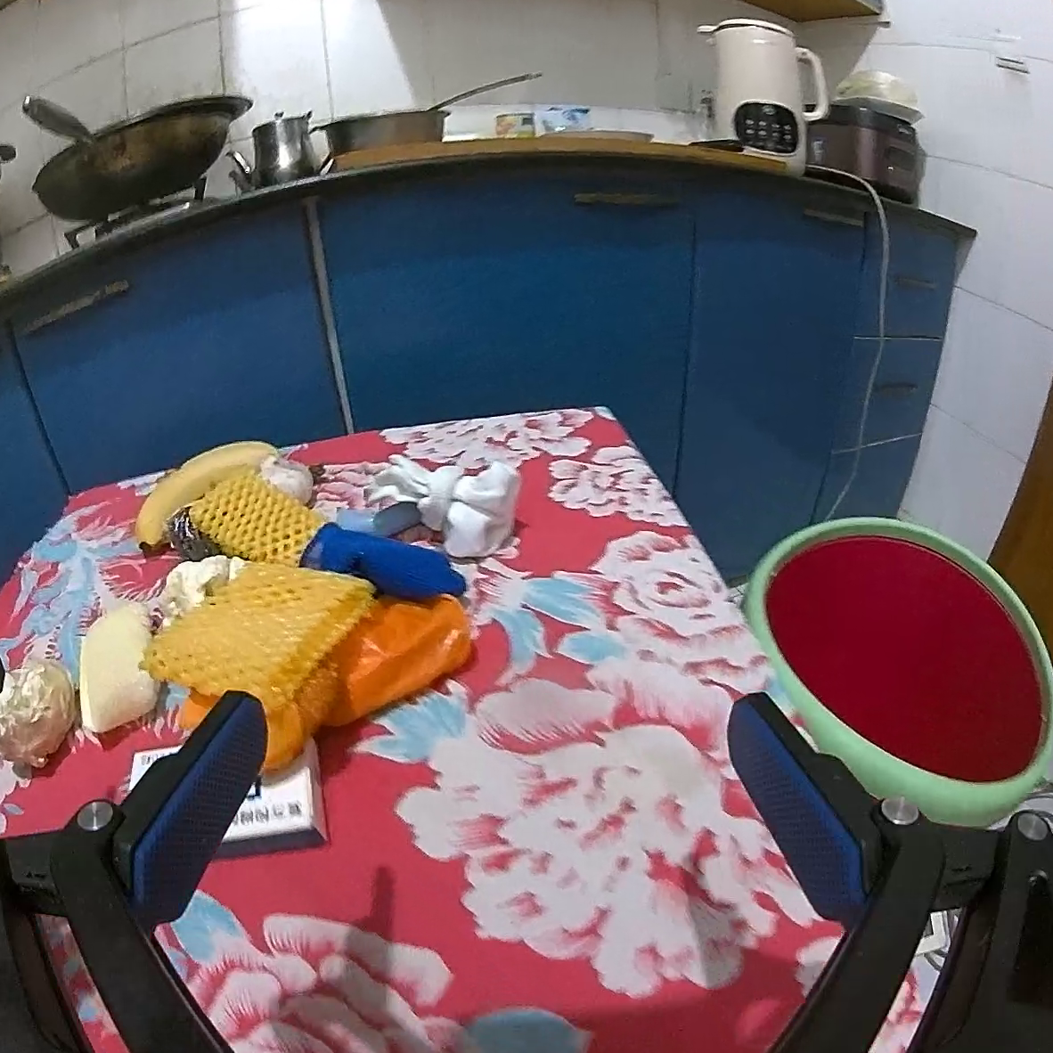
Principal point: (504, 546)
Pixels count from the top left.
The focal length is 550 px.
(1) What translation vector, in millimeters, points from the camera to the blue glove? Axes: x right, y down, z forward.
Solution: (-53, 12, 260)
